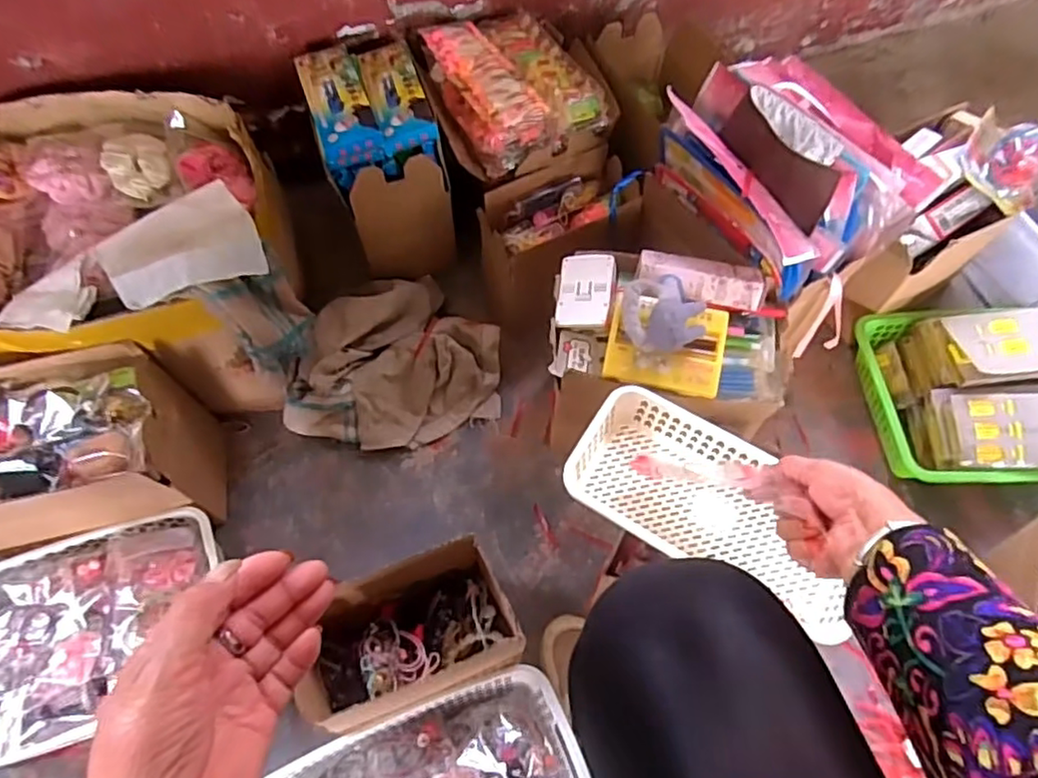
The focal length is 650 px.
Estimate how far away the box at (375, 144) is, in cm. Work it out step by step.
Edges: (343, 43), (411, 279)
Real span ≈ 33.2 cm
Apparent span = √((411 − 343)² + (279 − 43)²) = 246 px
Depth = focal length × real span ÷ apparent span = 650 × 33.2 ÷ 246 = 87.7 cm
